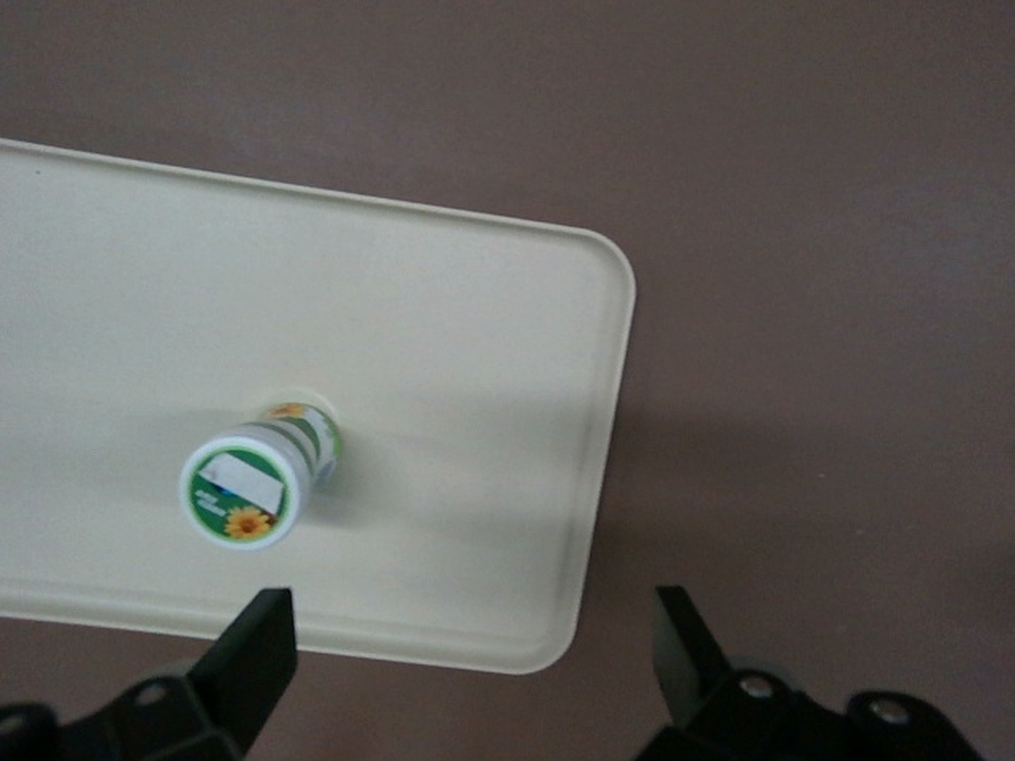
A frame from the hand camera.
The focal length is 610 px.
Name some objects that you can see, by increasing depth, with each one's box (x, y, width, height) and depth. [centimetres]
1. white plastic bottle: [179, 403, 164, 147], 27.2 cm
2. white tray: [0, 141, 634, 531], 35.3 cm

